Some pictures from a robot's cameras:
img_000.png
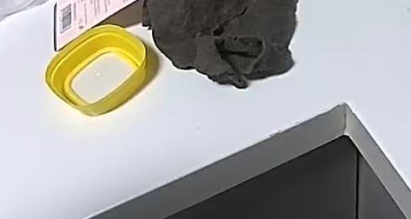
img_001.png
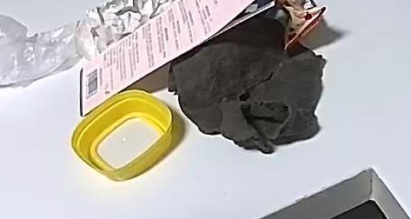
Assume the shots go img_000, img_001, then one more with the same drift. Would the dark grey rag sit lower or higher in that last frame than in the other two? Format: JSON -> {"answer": "lower"}
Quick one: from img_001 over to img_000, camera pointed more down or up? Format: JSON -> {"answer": "down"}
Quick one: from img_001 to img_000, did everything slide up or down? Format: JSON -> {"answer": "up"}
